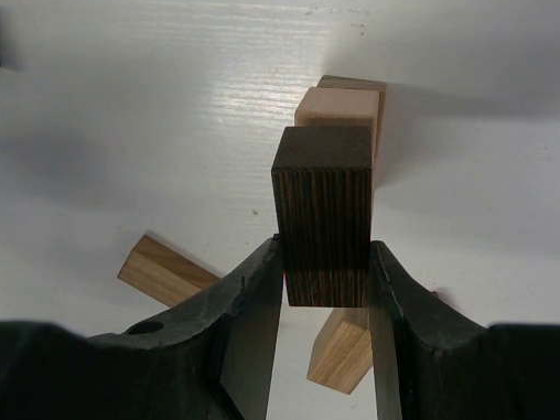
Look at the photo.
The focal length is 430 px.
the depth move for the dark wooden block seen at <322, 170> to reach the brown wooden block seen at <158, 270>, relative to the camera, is farther
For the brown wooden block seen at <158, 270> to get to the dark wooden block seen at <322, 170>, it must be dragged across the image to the right.
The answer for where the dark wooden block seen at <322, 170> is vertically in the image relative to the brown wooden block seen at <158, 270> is up.
